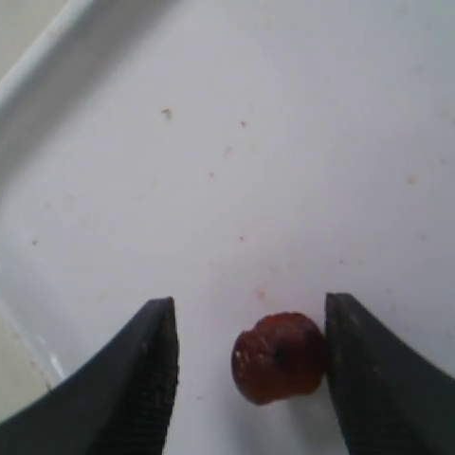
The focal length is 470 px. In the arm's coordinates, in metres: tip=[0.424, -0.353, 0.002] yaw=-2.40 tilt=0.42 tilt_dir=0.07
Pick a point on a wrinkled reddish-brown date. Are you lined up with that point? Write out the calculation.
Wrinkled reddish-brown date: pixel (279, 357)
Going straight down, the gripper lands at: (249, 330)
Gap right in the picture ≈ 0.011 m
Gap up in the picture ≈ 0.000 m
Picture right, in the arm's axes = (cos(yaw), sin(yaw)) = (cos(-2.40), sin(-2.40)) = (-0.737, -0.675)
Picture up, in the arm's axes = (-sin(yaw), cos(yaw)) = (0.675, -0.737)
Move = gap right * picture right + gap up * picture up = 0.011 * (-0.737, -0.675) + 0.000 * (0.675, -0.737) = (-0.008, -0.007) m
Goal = tip + move = (0.424, -0.353) + (-0.008, -0.007) = (0.416, -0.360) m
Length of the move = sqrt((-0.008)^2 + (-0.007)^2) = 0.011 m
Lined up (within 0.02 m)? 0.011 < 0.02, so yes
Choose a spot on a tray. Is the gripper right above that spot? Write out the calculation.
Tray: pixel (243, 160)
Going straight down, the gripper lands at: (249, 330)
Gap right in the picture ≈ -0.007 m
Gap up in the picture ≈ 0.044 m
Picture right, in the arm's axes = (cos(yaw), sin(yaw)) = (cos(-2.40), sin(-2.40)) = (-0.737, -0.675)
Picture up, in the arm's axes = (-sin(yaw), cos(yaw)) = (0.675, -0.737)
Move = gap right * picture right + gap up * picture up = -0.007 * (-0.737, -0.675) + 0.044 * (0.675, -0.737) = (0.035, -0.028) m
Goal = tip + move = (0.424, -0.353) + (0.035, -0.028) = (0.459, -0.381) m
Length of the move = sqrt(0.035^2 + (-0.028)^2) = 0.045 m
Lined up (within 0.02 m)? 0.045 >= 0.02, so no
